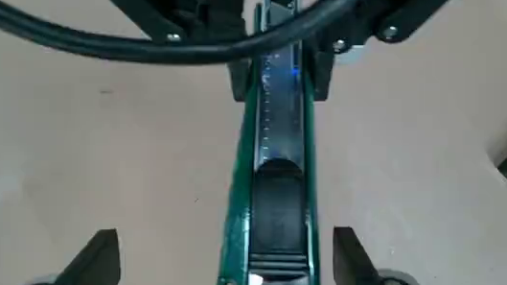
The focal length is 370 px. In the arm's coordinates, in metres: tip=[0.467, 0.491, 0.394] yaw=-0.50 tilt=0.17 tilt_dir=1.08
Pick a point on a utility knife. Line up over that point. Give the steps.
Utility knife: at (271, 186)
Going straight down, the gripper lands at: (229, 230)
Offset right in the picture: about 0.017 m
Offset up in the picture: about 0.022 m
Picture right, in the arm's axes = (cos(yaw), sin(yaw)) = (cos(-0.50), sin(-0.50)) = (0.878, -0.479)
Picture up, in the arm's axes = (-sin(yaw), cos(yaw)) = (0.479, 0.878)
Move = offset right * picture right + offset up * picture up = 0.017 * (0.878, -0.479) + 0.022 * (0.479, 0.878) = (0.025, 0.011) m
New position = tip + move = (0.467, 0.491) + (0.025, 0.011) = (0.492, 0.502) m
Length of the move = sqrt(0.025^2 + 0.011^2) = 0.027 m
Already lined up (within 0.02 m)? 0.027 >= 0.02, so no
